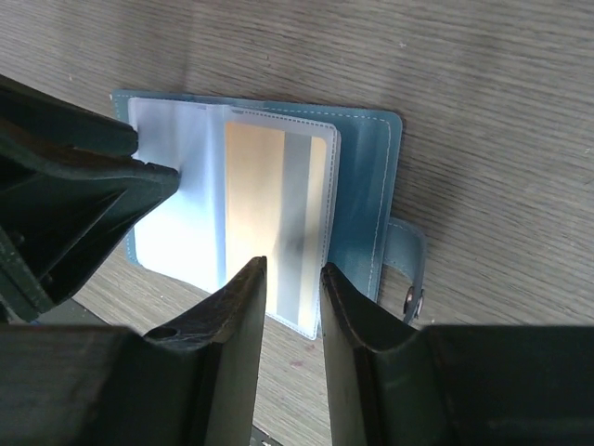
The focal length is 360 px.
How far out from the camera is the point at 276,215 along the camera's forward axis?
6.31 inches

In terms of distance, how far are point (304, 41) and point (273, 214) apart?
7.2 cm

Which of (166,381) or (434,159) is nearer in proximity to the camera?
(166,381)

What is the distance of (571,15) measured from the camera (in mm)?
106

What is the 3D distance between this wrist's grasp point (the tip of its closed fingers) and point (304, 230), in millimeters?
17

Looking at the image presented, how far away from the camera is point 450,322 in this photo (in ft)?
0.499

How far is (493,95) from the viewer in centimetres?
12.1

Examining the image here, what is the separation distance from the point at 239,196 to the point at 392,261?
0.241 ft

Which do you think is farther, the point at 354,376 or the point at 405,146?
the point at 405,146

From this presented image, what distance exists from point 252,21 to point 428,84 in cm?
7.7

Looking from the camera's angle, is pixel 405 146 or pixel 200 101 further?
pixel 200 101

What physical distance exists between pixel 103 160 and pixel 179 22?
0.080m

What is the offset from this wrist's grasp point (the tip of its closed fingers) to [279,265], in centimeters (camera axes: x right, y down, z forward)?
(-0.6, 0.2, 1.8)

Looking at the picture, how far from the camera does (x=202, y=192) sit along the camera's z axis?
0.177m

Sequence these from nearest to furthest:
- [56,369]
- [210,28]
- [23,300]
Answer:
[56,369], [23,300], [210,28]

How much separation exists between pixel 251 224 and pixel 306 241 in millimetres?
28

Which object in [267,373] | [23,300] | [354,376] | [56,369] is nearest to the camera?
[56,369]

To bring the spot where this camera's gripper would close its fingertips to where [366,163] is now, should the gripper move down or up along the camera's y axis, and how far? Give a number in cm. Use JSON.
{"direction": "up", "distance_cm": 4.1}

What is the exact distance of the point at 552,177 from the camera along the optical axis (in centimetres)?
12.1

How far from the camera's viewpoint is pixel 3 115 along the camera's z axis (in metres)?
0.128

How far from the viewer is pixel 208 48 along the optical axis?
164 millimetres

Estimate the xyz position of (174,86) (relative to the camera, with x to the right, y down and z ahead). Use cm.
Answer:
(-6.1, -6.7, 18.0)

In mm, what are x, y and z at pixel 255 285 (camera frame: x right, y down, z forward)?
(-13, 19, 112)

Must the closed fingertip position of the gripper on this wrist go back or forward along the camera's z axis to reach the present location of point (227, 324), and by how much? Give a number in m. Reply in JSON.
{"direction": "back", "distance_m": 0.069}

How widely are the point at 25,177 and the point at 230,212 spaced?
0.266 feet

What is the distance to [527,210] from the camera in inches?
4.98

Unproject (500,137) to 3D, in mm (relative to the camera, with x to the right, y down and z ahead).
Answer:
(69, -29, 124)
